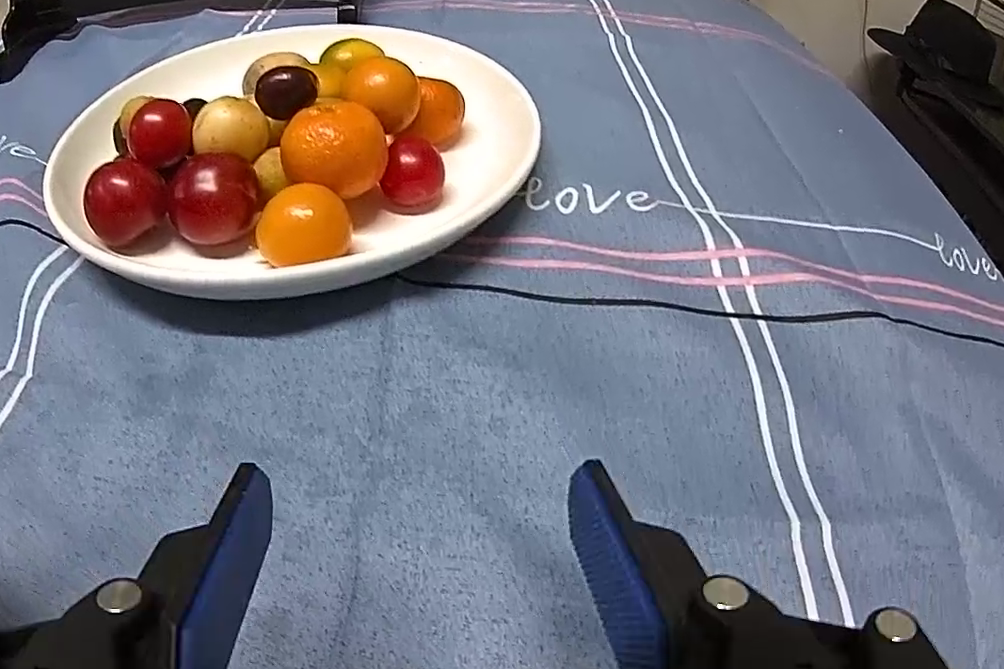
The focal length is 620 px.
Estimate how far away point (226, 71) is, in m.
0.366
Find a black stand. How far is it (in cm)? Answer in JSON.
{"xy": [40, 15], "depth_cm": 48.5}
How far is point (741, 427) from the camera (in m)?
0.201
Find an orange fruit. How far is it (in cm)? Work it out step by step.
Location: (334, 146)
Edges: (284, 131), (386, 161)
Apparent size = sqrt((386 - 284)^2 + (161 - 131)^2) = 106 px
Real size ≈ 4.5 cm
Depth = focal length * real size / apparent size = 620 * 4.5 / 106 = 26.3 cm
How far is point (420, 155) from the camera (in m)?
0.272
